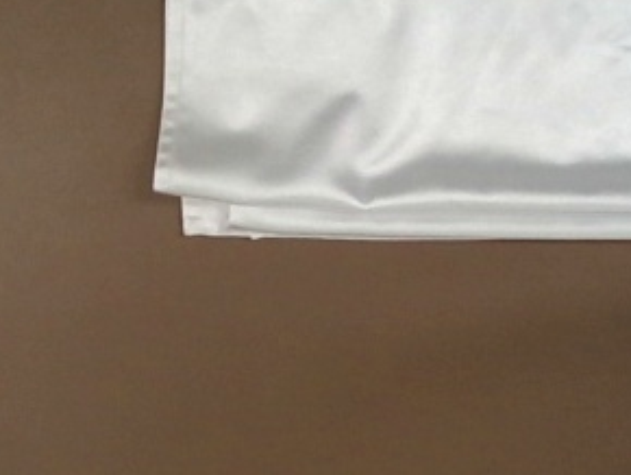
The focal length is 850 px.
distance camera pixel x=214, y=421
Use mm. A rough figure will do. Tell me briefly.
Around 576 mm.
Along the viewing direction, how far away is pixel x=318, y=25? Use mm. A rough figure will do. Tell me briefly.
About 563 mm from the camera.
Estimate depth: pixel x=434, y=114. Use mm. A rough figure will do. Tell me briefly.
That's 568 mm.
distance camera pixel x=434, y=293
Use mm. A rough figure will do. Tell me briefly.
Around 579 mm.
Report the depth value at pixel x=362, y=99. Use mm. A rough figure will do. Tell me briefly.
About 565 mm from the camera.
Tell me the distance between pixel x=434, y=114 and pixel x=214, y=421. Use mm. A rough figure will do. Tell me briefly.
Just about 256 mm.
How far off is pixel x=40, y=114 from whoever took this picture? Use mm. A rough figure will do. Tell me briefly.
It's about 558 mm away.
